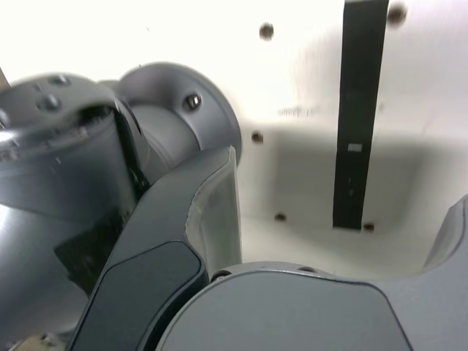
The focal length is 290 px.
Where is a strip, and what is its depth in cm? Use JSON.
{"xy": [357, 110], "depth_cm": 16.6}
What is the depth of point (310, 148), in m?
0.189
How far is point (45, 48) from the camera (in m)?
0.218
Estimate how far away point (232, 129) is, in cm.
19.0
